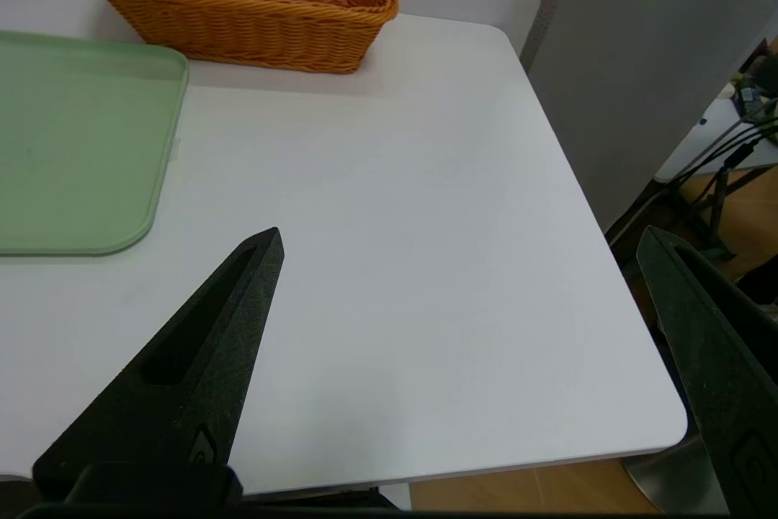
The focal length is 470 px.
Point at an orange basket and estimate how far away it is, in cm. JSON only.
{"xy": [256, 28], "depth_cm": 46.2}
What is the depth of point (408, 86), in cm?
54.3
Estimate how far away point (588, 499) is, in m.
1.042
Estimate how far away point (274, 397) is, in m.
0.304
